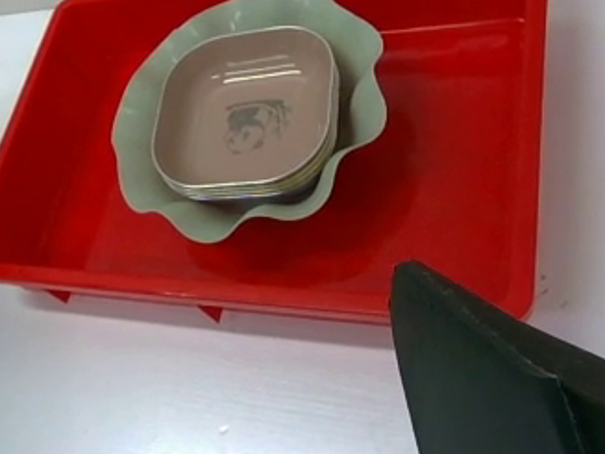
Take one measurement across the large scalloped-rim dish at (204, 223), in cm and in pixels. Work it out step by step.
Physical size ≈ 21.0 cm
Edges: (166, 217), (337, 5)
Apparent size = √((337 - 166)² + (217 - 5)²) = 272 px
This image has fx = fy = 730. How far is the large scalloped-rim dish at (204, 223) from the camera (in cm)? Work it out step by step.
Depth = focal length · physical size / apparent size = 730 · 21.0 / 272 = 56.4 cm
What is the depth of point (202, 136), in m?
0.593
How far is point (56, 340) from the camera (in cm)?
60.7
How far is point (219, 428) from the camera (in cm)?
50.9
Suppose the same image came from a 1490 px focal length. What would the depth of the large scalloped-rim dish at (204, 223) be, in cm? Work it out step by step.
Depth = focal length · physical size / apparent size = 1490 · 21.0 / 272 = 115.0 cm
